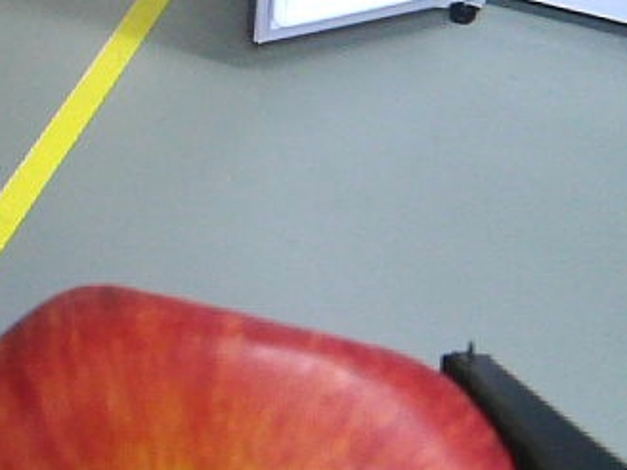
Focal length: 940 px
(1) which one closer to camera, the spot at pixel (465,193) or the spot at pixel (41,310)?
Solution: spot at pixel (41,310)
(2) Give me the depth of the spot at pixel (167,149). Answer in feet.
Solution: 4.8
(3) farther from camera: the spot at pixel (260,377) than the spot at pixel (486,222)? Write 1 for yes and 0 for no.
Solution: 0
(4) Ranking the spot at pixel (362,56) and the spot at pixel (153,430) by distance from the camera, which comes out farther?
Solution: spot at pixel (362,56)
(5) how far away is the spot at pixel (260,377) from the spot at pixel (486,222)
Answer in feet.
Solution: 4.4
